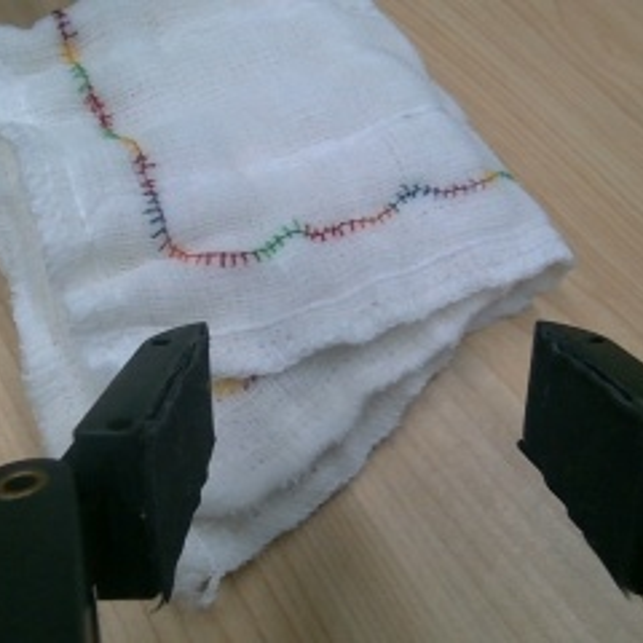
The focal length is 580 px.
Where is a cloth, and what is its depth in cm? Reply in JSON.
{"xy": [221, 164], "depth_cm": 14.5}
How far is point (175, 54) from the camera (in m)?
0.16
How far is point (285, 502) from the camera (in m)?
0.14
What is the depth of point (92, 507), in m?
0.07
